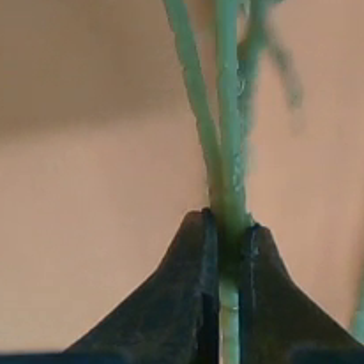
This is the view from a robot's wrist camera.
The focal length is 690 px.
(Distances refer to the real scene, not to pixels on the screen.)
### How far is it from the spot at (357, 322) over to the spot at (262, 195)?
About 65 mm

### what depth is the spot at (9, 239) at
About 161 mm

### Distance from the spot at (14, 234) to the spot at (23, 63)?
About 40 mm

### What is the depth value of the spot at (124, 158)?
About 167 mm

